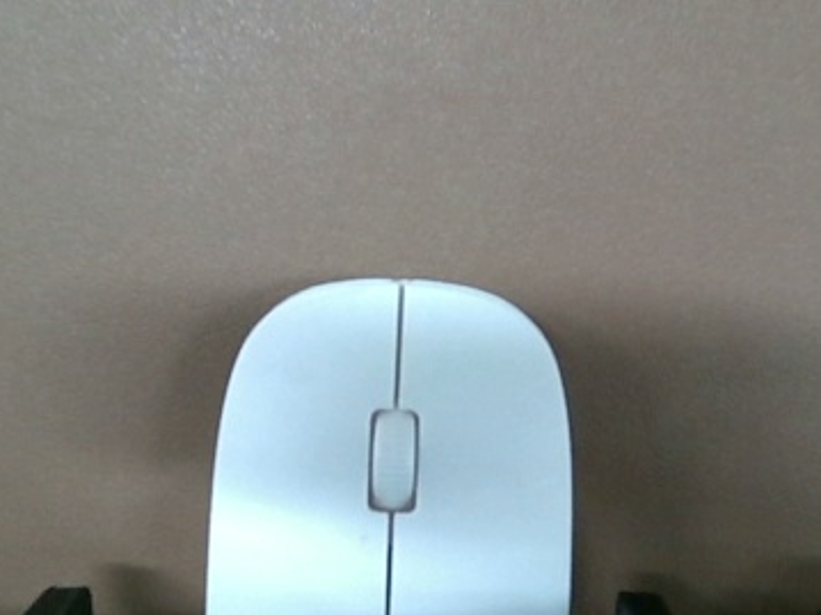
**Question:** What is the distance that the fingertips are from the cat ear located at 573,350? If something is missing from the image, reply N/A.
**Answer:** N/A

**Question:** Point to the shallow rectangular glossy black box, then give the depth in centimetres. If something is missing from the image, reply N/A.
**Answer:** N/A

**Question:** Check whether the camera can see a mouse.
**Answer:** Yep

